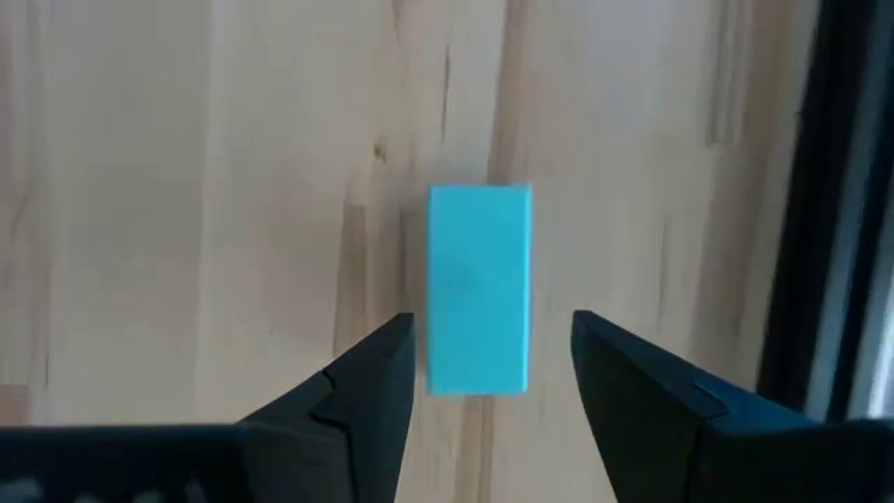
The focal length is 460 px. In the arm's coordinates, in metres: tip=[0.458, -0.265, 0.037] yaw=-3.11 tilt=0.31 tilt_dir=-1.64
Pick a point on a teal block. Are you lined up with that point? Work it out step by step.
Teal block: at (477, 285)
Going straight down, the gripper lands at: (489, 311)
Gap right in the image: about -0.003 m
Gap up in the image: about 0.007 m
Image right, in the arm's axes = (cos(yaw), sin(yaw)) = (cos(-3.11), sin(-3.11)) = (-1.000, -0.032)
Image up, in the arm's axes = (-sin(yaw), cos(yaw)) = (0.032, -1.000)
Move = gap right * image right + gap up * image up = -0.003 * (-1.000, -0.032) + 0.007 * (0.032, -1.000) = (0.003, -0.007) m
New position = tip + move = (0.458, -0.265) + (0.003, -0.007) = (0.461, -0.272) m
Distance to move = sqrt(0.003^2 + (-0.007)^2) = 0.008 m
Lined up (within 0.02 m)? 0.008 < 0.02, so yes
